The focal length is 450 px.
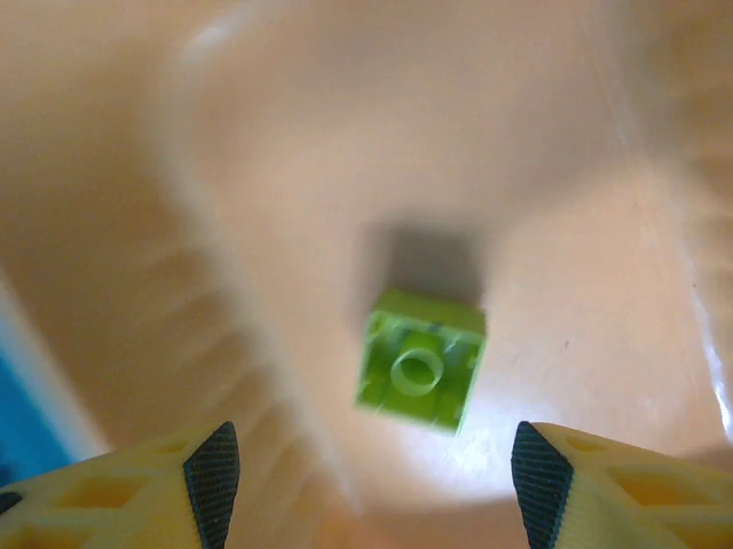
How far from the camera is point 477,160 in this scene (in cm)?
12.7

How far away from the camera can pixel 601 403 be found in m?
0.143

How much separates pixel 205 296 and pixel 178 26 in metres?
0.081

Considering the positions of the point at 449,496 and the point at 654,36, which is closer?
the point at 654,36

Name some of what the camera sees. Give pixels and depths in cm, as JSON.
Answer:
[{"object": "small light green lego", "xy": [419, 360], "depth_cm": 12.9}]

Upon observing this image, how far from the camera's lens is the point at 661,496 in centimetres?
6.9

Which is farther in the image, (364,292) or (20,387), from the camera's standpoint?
(20,387)

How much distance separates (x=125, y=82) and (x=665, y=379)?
17.9cm

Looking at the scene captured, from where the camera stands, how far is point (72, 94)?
0.365 ft

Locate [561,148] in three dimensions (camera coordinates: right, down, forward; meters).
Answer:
(0.052, -0.035, 0.121)

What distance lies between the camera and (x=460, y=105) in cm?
12.4

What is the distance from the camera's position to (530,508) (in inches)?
3.32

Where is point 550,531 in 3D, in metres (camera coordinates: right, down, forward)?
(0.031, 0.043, 0.076)

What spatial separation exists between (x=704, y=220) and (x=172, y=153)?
0.155m

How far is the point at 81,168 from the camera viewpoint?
0.384 feet

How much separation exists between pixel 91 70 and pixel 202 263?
6.2cm

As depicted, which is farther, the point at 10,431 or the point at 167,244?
the point at 10,431

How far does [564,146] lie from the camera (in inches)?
4.74
